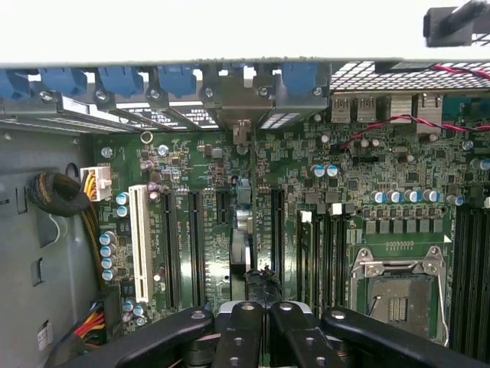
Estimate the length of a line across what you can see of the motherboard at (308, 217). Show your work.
Actual size ≈ 27.4 cm
Endpoints: (98, 210), (456, 223)
Size in the image = √((456 - 98)² + (223 - 210)²) = 358 px
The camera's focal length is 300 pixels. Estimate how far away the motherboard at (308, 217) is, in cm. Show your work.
Depth = focal length · actual size / size in the image = 300 · 27.4 / 358 = 23.0 cm
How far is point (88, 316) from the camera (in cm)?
20.2
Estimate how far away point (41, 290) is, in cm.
17.4
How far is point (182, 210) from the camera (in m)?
0.227
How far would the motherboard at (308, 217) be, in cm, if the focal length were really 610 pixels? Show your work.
Depth = focal length · actual size / size in the image = 610 · 27.4 / 358 = 46.7 cm
